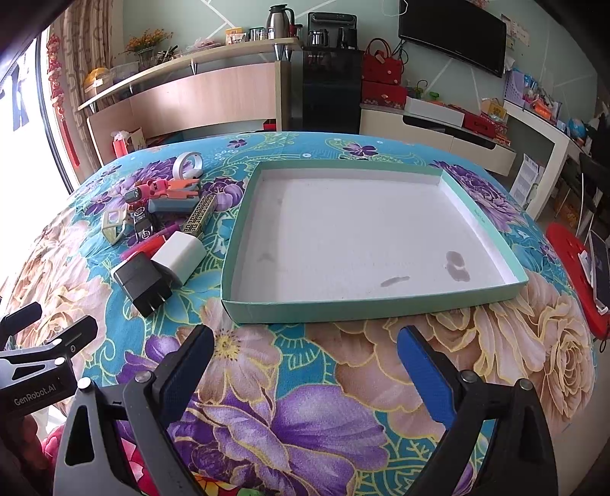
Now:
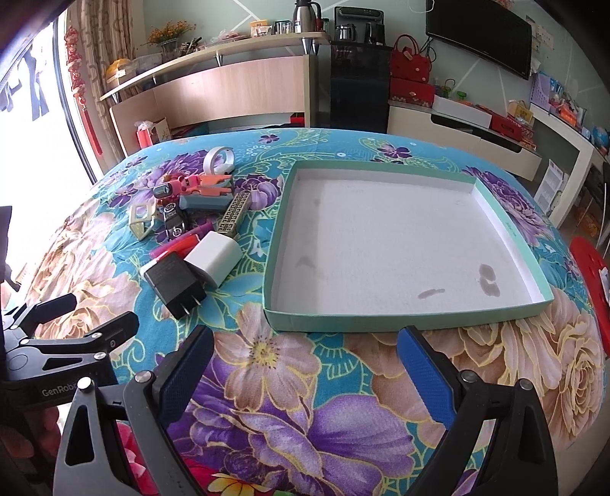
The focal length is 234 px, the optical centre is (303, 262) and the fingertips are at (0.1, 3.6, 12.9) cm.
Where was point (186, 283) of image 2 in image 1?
[151, 281]
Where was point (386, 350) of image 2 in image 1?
[349, 339]
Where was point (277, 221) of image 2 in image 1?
[238, 218]
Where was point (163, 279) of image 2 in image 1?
[130, 278]
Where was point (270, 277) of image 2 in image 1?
[230, 271]
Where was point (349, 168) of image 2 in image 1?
[313, 167]
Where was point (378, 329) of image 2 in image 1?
[340, 318]
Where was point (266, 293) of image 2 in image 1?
[224, 286]
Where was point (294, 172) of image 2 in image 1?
[258, 173]
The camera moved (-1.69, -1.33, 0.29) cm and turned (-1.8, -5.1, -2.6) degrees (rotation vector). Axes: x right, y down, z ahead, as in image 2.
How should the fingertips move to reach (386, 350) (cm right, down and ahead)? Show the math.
Same point in image 1: (349, 339)
Lens distortion: too large to triangulate
Depth by eye ≈ 16.3 cm
Right of the camera ≈ 6.4 cm
Down from the camera ≈ 6.8 cm
From the fingertips = (right, down, depth) - fingertips = (6.4, 6.8, 16.3) - (0.1, 3.6, 12.9) = (6.3, 3.2, 3.4) cm
Between the fingers? no
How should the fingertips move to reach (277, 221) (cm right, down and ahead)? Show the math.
Same point in image 1: (238, 218)
Lens distortion: too large to triangulate
Depth by eye ≈ 22.7 cm
Right of the camera = (x - centre x) * depth / focal length = (277 - 303) * 22.7 / 234 = -2.5 cm
Down from the camera = (y - centre y) * depth / focal length = (221 - 262) * 22.7 / 234 = -4.0 cm
From the fingertips = (right, down, depth) - fingertips = (-2.5, -4.0, 22.7) - (0.1, 3.6, 12.9) = (-2.6, -7.6, 9.8) cm
Between the fingers? no
